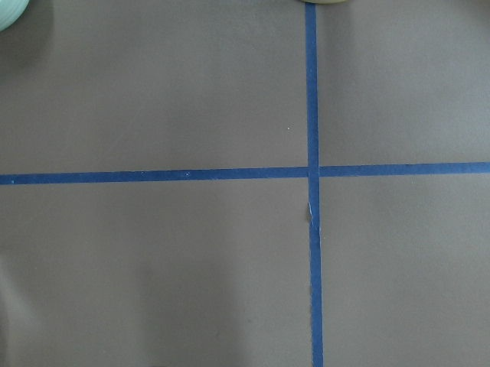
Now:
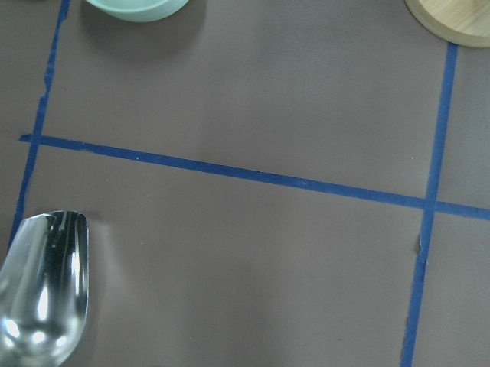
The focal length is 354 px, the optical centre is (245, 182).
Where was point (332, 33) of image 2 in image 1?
[187, 13]
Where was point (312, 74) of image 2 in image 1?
[175, 60]
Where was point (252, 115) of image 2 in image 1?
[121, 114]
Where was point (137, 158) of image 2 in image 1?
[12, 181]
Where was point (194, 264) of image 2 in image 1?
[93, 278]
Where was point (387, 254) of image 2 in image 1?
[280, 229]
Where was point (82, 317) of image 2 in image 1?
out of view
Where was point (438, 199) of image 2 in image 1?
[320, 164]
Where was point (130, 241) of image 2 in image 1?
[24, 268]
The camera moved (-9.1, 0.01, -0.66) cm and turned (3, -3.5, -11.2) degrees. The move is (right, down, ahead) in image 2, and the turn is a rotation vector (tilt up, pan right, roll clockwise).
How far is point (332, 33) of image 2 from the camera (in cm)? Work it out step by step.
Same point in image 1: (187, 13)
Lens distortion: small
Corrected for the turn = (187, 13) rotated by (-3, 3.5, 11.2) degrees = (241, 30)
Shift in x = 241 - 332 = -91 px
Pixels from centre = 241 - 245 = -4 px
Depth = (focal length · move right - pixels from centre · move ahead) / shift = (354 · (-9.1) - (-4) · (-0.66)) / (-91) = (-3221.4 - 2.64) / (-91) = -3224.04 / (-91) = 35.4 cm
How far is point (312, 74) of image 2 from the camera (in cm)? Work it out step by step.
Same point in image 1: (175, 60)
Lens distortion: small
Corrected for the turn = (175, 60) rotated by (-3, 3.5, 11.2) degrees = (221, 72)
Shift in x = 221 - 312 = -91 px
Pixels from centre = 221 - 245 = -24 px
Depth = (focal length · move right - pixels from centre · move ahead) / shift = (354 · (-9.1) - (-24) · (-0.66)) / (-91) = (-3221.4 - 15.84) / (-91) = -3237.24 / (-91) = 35.6 cm
